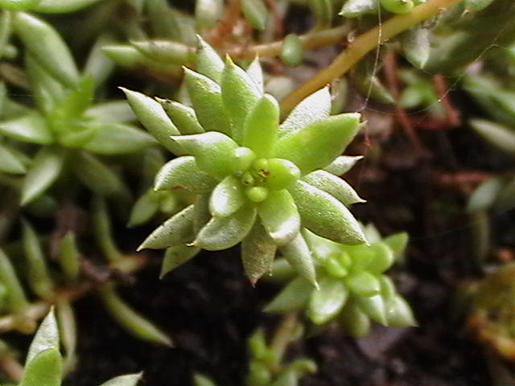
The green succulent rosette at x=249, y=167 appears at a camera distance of 127 mm.
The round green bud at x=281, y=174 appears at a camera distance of 125 mm.
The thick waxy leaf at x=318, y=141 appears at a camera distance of 124 mm.
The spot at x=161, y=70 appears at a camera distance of 160 mm.
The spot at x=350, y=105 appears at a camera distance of 170 mm.
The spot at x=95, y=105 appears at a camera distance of 164 mm.
